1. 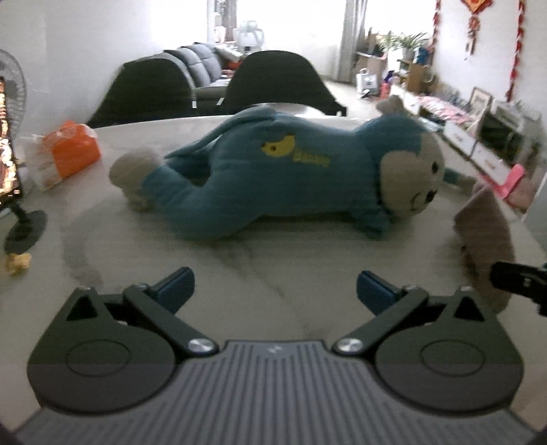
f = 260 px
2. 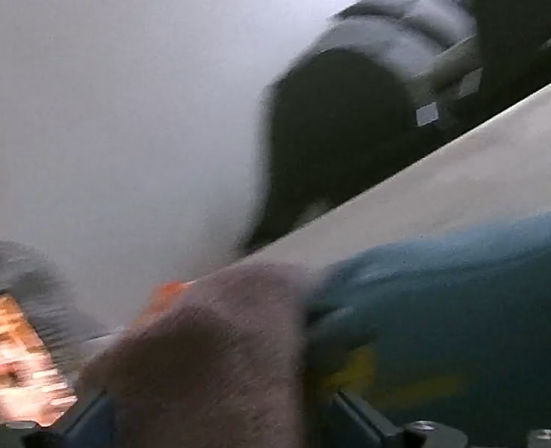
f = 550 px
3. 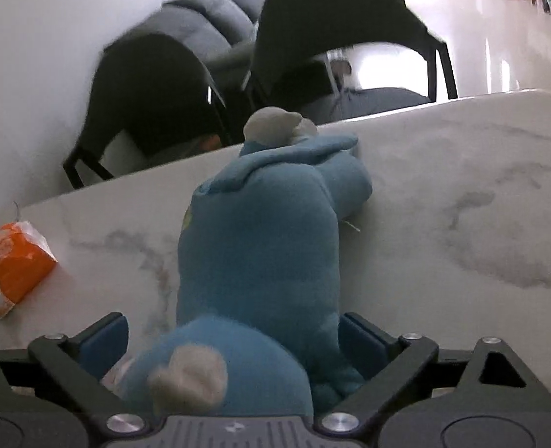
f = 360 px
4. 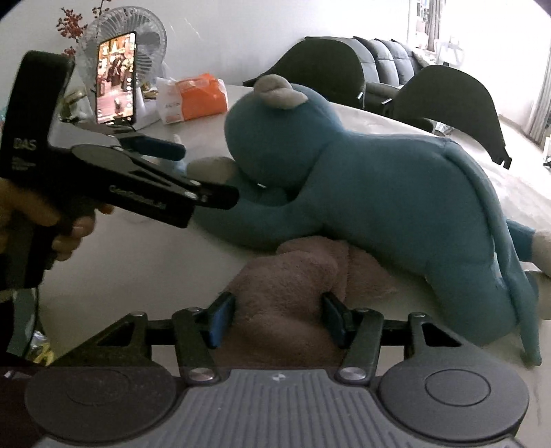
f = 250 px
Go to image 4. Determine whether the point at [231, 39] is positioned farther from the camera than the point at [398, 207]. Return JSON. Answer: {"result": true}
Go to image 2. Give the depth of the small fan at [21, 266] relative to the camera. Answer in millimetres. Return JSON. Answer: {"result_mm": 522}
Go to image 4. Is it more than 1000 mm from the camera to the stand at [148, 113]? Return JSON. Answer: {"result": false}
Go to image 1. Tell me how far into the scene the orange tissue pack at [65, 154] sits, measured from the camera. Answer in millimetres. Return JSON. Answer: {"result_mm": 277}
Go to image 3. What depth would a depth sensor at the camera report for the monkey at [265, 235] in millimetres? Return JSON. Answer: {"result_mm": 215}
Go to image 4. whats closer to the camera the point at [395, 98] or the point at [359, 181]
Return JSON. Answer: {"result": "point at [359, 181]"}
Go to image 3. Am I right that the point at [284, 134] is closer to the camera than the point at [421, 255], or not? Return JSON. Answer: {"result": false}
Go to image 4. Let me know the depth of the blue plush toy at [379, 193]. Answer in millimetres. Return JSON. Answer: {"result_mm": 192}
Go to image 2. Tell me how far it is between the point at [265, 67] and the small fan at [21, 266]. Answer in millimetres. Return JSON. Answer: {"result_mm": 1309}
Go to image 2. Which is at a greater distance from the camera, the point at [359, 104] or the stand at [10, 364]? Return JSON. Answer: {"result": "point at [359, 104]"}
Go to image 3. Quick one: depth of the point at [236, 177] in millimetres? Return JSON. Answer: {"result_mm": 233}
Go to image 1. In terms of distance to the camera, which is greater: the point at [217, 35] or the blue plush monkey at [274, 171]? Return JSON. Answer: {"result": "point at [217, 35]"}
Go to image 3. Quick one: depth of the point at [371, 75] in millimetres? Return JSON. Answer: {"result_mm": 1884}
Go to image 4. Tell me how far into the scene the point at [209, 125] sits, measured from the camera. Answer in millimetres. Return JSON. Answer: {"result_mm": 423}
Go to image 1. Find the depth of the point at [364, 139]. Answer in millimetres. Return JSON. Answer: {"result_mm": 246}
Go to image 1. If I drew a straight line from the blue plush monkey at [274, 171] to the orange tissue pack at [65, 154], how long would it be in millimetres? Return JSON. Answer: {"result_mm": 321}
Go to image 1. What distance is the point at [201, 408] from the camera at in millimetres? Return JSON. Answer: {"result_mm": 43}
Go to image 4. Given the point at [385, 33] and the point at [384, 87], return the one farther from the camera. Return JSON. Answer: {"result": "point at [385, 33]"}
